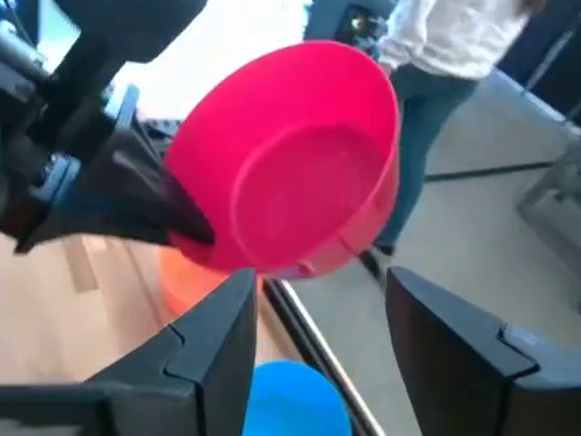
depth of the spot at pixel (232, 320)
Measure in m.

Its depth is about 0.08 metres.

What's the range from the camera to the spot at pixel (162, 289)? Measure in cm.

Roughly 51 centimetres.

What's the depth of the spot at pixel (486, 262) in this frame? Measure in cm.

235 centimetres or so.

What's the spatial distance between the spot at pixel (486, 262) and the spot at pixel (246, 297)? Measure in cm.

Looks like 250 centimetres.

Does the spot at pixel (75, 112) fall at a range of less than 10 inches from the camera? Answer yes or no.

Yes.

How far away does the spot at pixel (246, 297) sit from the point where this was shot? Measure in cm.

Its depth is about 9 centimetres.

